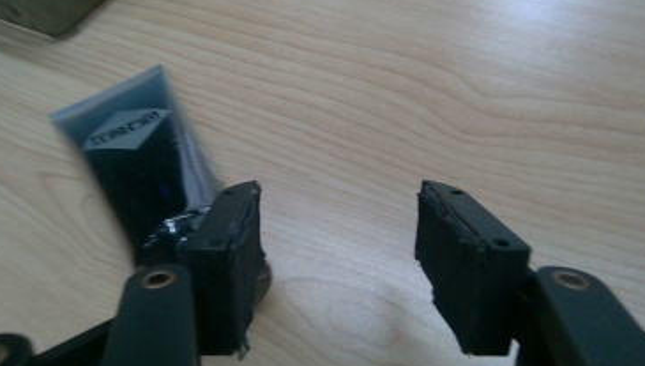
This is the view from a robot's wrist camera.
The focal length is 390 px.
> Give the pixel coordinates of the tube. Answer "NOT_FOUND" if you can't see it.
column 140, row 167
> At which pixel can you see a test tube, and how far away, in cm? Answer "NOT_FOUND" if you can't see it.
NOT_FOUND
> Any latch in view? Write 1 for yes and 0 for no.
0
